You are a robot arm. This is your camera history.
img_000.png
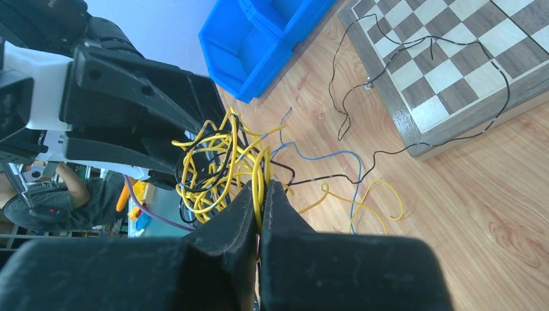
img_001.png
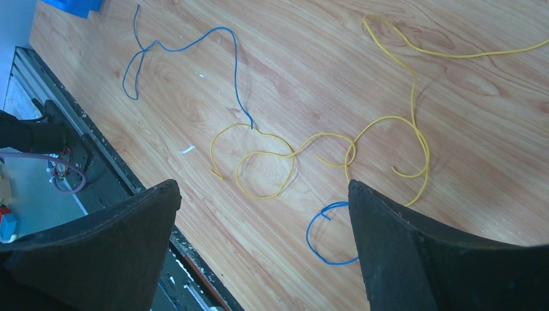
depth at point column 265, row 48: 32.4 centimetres.
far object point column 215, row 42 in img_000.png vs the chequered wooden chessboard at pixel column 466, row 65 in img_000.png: Point column 215, row 42 in img_000.png.
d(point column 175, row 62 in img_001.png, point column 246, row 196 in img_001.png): 22.0 centimetres.
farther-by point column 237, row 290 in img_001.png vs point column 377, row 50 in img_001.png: 10.6 centimetres.
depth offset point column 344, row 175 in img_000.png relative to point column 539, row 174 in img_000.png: 15.5 centimetres.
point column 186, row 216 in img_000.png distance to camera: 74.2 centimetres.
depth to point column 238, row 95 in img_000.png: 58.1 centimetres.
